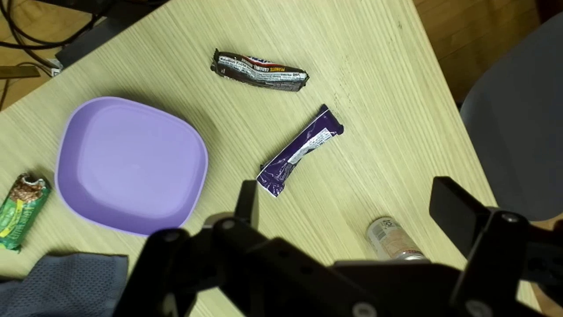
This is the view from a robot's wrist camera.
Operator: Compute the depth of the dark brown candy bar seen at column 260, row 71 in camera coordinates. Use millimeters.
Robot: 417
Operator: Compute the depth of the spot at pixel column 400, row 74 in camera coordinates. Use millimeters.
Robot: 454
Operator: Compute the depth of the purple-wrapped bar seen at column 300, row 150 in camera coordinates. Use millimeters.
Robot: 447
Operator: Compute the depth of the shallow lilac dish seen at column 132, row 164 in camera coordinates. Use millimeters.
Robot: 454
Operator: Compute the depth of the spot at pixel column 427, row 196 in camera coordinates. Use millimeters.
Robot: 516
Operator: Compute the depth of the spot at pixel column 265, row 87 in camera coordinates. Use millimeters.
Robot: 421
